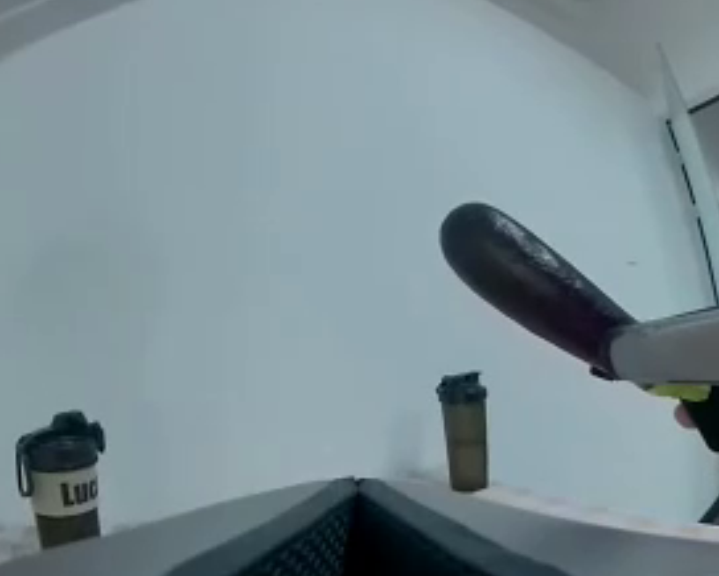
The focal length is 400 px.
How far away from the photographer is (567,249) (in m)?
1.188

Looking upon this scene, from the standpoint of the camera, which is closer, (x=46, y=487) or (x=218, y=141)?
(x=46, y=487)

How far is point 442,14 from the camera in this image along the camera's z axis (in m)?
1.168

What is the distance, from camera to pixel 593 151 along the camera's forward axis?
1404mm

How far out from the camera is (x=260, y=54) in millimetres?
843

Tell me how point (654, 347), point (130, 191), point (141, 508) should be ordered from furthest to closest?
point (130, 191)
point (141, 508)
point (654, 347)

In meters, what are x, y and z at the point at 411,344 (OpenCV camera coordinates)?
(0.114, 0.127, 0.874)

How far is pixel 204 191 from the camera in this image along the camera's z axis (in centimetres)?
73.8

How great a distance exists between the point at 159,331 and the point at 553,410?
1012 millimetres

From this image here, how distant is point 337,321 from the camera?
0.809 meters

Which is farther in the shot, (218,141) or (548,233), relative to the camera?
(548,233)

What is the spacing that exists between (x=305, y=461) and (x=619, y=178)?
1615mm

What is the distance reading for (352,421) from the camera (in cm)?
78.3

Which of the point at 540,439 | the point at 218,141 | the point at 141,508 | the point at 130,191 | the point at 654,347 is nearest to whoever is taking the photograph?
the point at 654,347

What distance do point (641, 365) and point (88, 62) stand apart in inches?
39.25

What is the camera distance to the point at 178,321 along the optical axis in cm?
67.7

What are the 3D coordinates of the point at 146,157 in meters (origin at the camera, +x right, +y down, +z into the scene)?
(-0.413, -0.251, 0.698)

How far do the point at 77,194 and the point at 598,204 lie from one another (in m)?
1.585

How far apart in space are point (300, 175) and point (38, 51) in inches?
24.90

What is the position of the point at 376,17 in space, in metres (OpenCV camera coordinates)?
(0.048, -0.798, 1.030)

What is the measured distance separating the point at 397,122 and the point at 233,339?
2.207ft

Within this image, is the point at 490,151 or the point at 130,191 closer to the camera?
the point at 130,191

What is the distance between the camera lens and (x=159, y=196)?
698 millimetres
